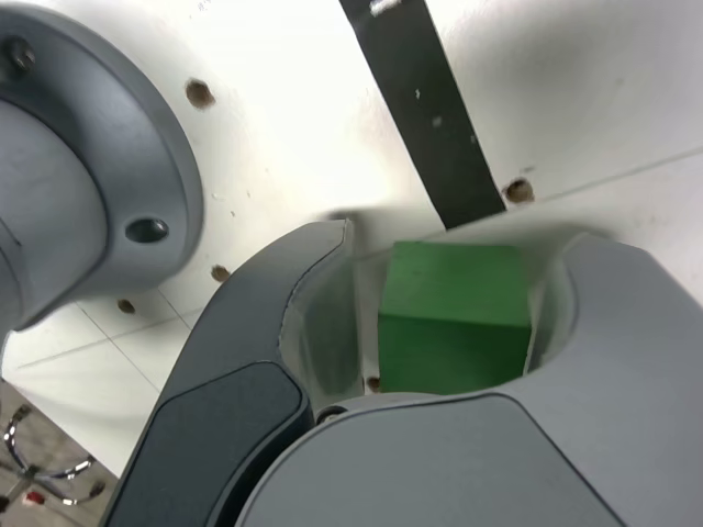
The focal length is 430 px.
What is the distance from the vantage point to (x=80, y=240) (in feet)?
0.426

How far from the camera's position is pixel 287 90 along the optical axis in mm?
128

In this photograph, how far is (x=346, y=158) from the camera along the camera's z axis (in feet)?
0.446

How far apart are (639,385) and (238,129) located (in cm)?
12.5

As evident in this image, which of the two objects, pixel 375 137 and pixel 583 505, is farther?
pixel 375 137

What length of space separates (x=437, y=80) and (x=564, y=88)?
3.3 centimetres

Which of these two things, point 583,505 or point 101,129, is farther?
point 101,129

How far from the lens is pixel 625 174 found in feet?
0.396

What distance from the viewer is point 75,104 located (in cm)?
12.5

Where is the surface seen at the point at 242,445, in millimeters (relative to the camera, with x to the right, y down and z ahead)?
(-16, 27, 62)

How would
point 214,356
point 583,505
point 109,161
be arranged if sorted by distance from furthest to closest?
point 109,161 → point 214,356 → point 583,505

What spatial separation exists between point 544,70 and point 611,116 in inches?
0.88

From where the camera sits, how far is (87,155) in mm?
130

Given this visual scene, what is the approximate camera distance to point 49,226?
0.118 meters

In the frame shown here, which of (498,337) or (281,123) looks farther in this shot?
(281,123)

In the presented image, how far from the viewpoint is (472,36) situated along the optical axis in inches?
4.34

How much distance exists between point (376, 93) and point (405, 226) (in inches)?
1.72

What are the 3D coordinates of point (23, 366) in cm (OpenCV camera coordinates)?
(-18.8, 5.9, 24.7)

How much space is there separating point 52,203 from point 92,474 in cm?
228.8

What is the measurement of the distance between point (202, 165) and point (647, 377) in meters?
0.137

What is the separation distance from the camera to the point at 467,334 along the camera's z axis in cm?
11.5

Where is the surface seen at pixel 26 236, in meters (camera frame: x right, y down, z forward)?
(-0.084, -0.007, 0.111)

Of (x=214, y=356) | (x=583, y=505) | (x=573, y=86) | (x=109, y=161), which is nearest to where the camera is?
(x=583, y=505)
